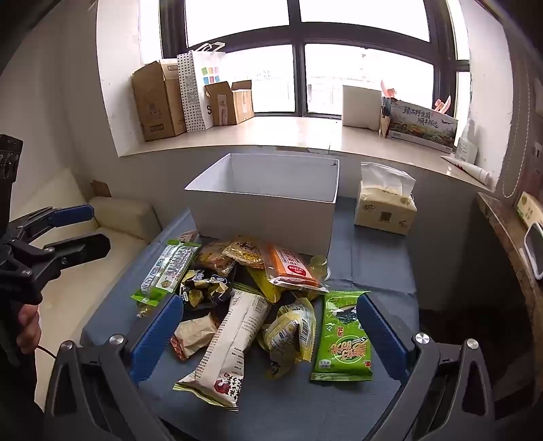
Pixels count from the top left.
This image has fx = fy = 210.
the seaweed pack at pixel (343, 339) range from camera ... 243 millimetres
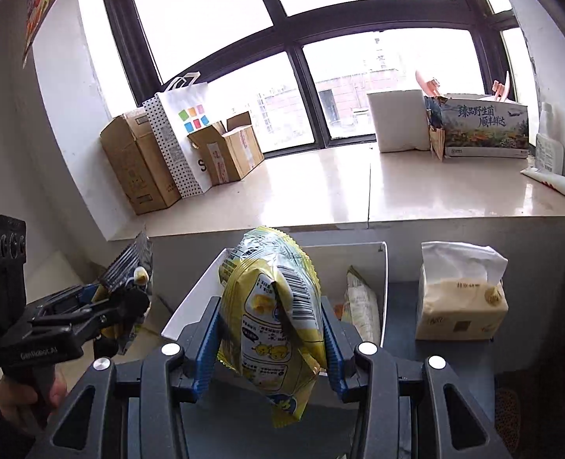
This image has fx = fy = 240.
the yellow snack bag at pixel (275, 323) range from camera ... 85 millimetres
